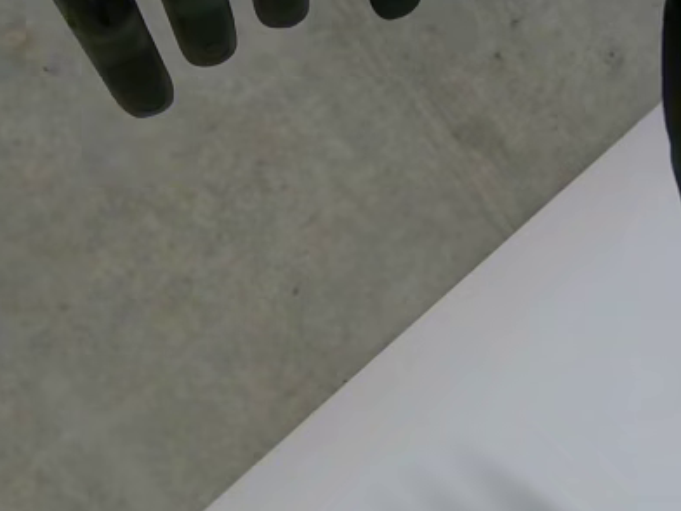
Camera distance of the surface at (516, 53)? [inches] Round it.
Roughly 27 in.
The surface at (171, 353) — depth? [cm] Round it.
Around 63 cm.
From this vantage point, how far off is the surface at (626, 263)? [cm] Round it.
I'd estimate 48 cm.
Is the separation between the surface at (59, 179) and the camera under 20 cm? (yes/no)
no
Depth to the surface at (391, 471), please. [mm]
Close to 457 mm.
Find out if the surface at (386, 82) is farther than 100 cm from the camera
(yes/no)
no
